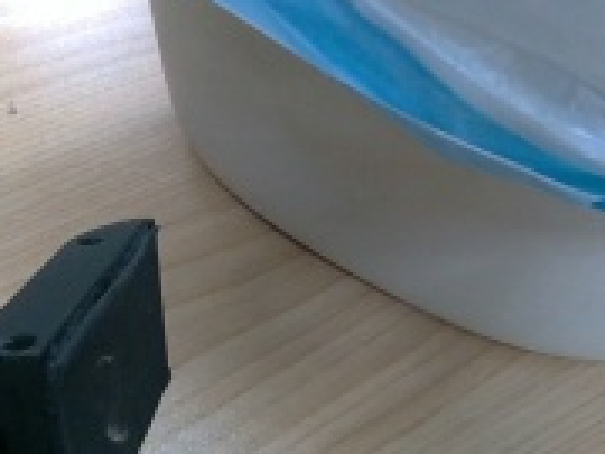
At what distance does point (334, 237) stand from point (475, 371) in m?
0.050

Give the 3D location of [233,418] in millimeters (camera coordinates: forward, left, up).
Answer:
(173, 16, -46)

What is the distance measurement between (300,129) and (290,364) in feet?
0.193

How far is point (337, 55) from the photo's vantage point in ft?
0.358

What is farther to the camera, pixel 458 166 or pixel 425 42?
pixel 458 166

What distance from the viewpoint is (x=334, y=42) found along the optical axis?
11.0cm

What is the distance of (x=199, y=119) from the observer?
203mm

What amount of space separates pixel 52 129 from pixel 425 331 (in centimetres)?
13.1

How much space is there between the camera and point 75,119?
0.776 ft

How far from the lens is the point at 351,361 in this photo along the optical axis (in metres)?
0.183

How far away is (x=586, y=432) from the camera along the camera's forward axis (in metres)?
0.171

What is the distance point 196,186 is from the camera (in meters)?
0.220

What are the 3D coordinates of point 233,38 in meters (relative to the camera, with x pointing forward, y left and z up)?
(0.164, 0.015, 0.041)

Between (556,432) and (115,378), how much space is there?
0.404 ft

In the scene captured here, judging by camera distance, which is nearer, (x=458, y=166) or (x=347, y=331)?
(x=458, y=166)

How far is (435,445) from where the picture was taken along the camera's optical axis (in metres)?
0.169

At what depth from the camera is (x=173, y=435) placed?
170 millimetres

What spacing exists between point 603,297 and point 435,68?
3.12 inches

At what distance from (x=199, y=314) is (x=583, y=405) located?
0.330 ft

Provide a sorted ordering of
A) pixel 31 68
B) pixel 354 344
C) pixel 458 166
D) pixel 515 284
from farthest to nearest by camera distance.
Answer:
pixel 31 68 > pixel 354 344 > pixel 515 284 > pixel 458 166

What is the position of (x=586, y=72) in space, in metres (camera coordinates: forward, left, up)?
(0.099, -0.039, 0.021)

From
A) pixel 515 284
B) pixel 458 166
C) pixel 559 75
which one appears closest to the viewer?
pixel 559 75
